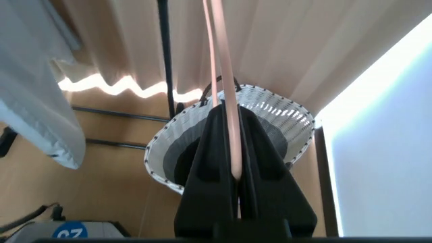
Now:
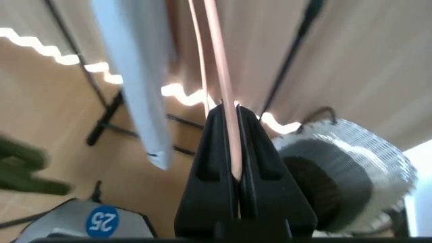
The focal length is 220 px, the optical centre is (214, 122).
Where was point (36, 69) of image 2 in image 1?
out of view
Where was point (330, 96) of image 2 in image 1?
[247, 63]
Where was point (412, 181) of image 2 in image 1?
[313, 134]
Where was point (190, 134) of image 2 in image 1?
[116, 125]
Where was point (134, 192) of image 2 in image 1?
[61, 196]
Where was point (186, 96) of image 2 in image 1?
[109, 85]
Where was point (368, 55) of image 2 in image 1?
[266, 16]
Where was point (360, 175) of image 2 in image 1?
[278, 136]
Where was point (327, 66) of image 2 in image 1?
[233, 33]
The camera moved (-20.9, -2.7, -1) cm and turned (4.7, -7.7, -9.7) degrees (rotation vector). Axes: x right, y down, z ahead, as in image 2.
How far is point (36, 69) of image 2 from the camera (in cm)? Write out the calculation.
In image 1: out of view, so can't triangulate
Depth by eye: about 118.7 cm
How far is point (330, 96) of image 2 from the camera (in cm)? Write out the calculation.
In image 1: (247, 63)
Lens distortion: small
With the camera's turn undone = (247, 63) rotated by (-4.7, 7.7, 9.7) degrees = (285, 89)
Shift in x = 285 - 330 = -45 px
Pixels from centre = 285 - 214 = 71 px
Depth = (focal length * move right - pixels from centre * move ahead) / shift = (220 * (-20.9) - 71 * (-1)) / (-45) = (-4598 - (-71)) / (-45) = -4527 / (-45) = 100.6 cm
